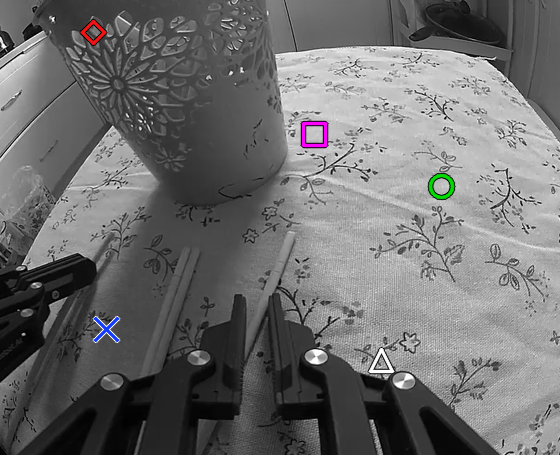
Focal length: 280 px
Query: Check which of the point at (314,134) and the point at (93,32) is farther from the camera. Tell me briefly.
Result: The point at (314,134), I'd say.
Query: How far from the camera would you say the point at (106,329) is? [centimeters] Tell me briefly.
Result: Roughly 13.4cm.
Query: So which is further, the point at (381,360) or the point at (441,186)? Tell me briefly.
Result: Probably the point at (441,186).
